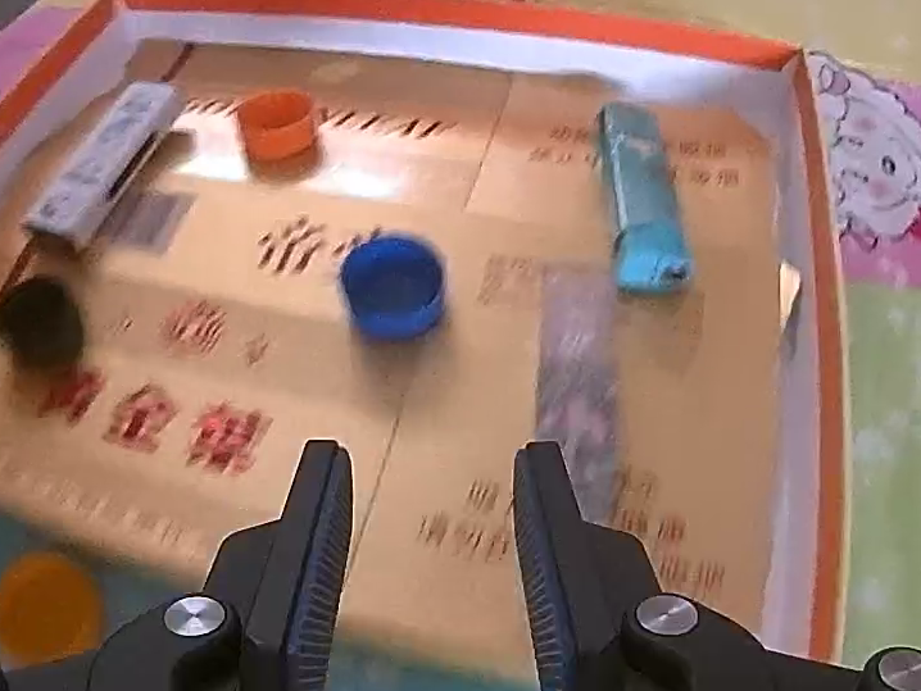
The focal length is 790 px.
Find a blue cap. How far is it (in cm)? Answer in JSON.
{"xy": [393, 287], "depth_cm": 22.6}
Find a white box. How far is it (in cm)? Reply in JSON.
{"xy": [104, 159], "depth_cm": 26.7}
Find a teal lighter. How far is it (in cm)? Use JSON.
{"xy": [640, 198], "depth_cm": 23.8}
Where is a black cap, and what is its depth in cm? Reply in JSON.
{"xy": [40, 322], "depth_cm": 22.6}
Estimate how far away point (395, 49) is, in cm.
31.5
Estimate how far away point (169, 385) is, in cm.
22.2
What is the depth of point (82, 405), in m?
0.219
